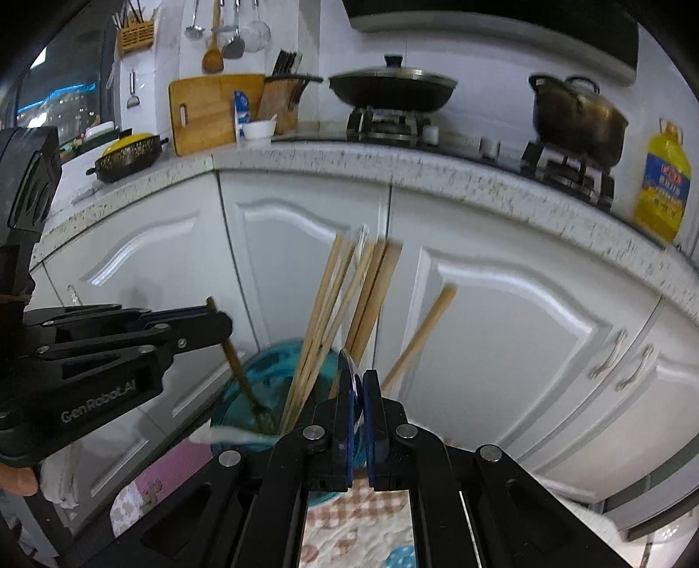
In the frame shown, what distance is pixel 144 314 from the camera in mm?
118

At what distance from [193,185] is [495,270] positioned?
2.057ft

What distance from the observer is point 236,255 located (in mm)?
676

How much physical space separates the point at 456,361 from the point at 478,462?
0.430 meters

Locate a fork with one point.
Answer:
(243, 375)

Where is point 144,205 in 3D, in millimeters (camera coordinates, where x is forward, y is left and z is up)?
(406, 433, 219)

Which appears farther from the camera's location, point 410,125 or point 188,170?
point 410,125

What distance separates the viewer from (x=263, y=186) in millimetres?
479

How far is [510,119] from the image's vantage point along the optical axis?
552 millimetres

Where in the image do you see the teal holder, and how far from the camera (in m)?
(266, 380), 0.214 m

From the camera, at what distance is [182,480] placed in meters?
0.219

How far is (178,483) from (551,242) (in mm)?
533

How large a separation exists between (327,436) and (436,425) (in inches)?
24.54

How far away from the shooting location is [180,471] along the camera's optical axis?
227 millimetres

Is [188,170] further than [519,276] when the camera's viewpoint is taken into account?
Yes

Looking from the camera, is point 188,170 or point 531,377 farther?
point 188,170

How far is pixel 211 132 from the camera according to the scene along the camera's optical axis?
0.657 metres

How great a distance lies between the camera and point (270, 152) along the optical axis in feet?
1.290

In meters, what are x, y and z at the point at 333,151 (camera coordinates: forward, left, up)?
(0.337, 0.027, 0.226)
